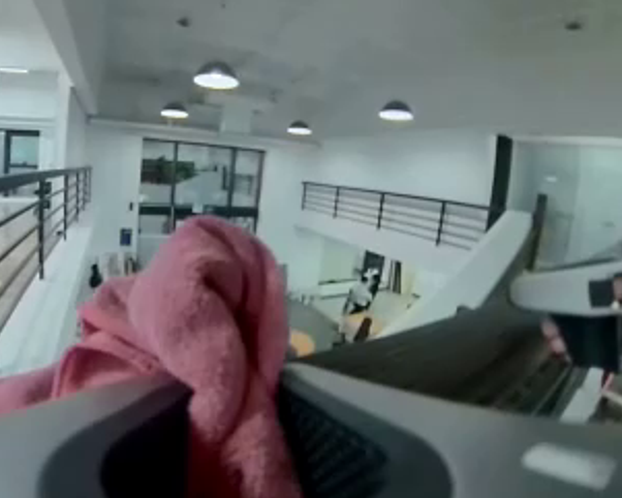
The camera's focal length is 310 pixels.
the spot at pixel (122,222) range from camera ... 6.275 m
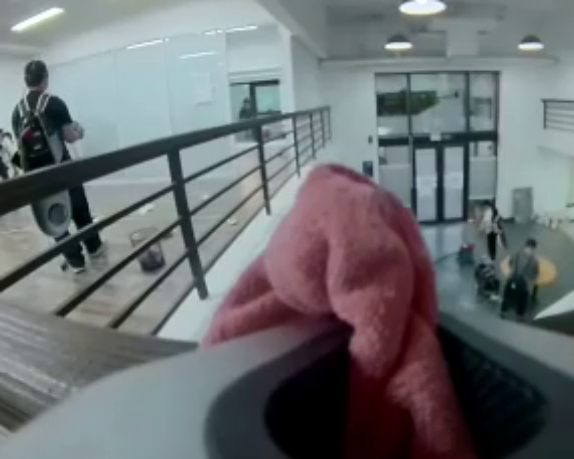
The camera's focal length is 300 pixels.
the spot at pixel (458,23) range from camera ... 4.081 m
